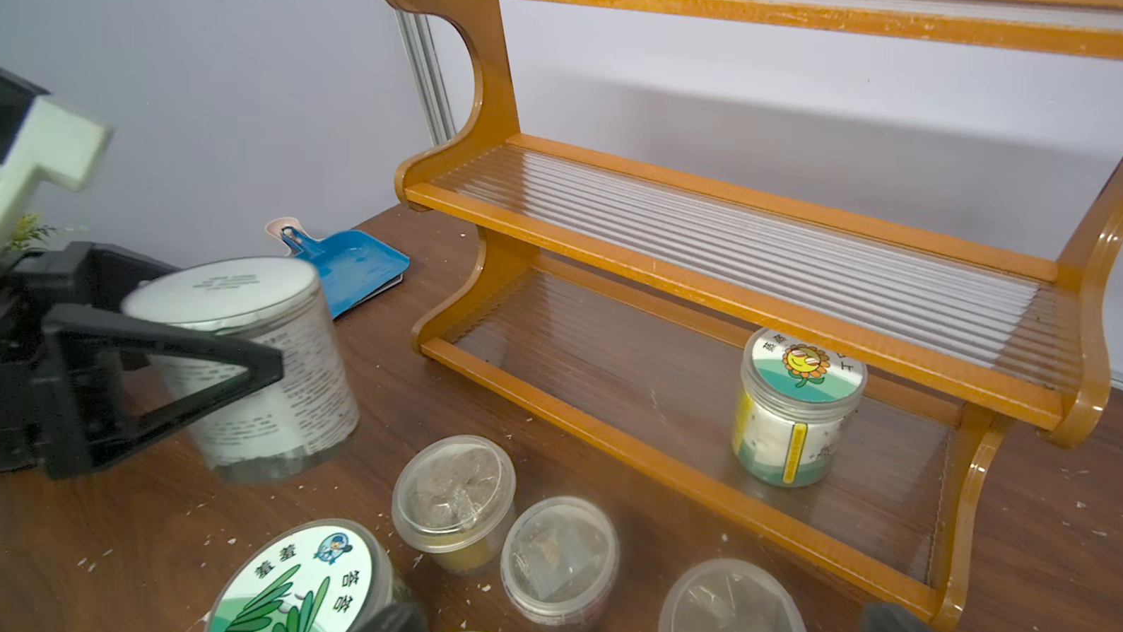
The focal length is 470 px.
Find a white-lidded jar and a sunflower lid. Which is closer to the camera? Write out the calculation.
White-lidded jar: at (303, 409), depth ≈ 28.0 cm
Sunflower lid: at (798, 406), depth ≈ 31.6 cm
Comparison: 28.0 < 31.6
Answer: white-lidded jar
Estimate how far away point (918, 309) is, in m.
0.30
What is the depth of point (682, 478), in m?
0.38
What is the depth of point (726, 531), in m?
0.37
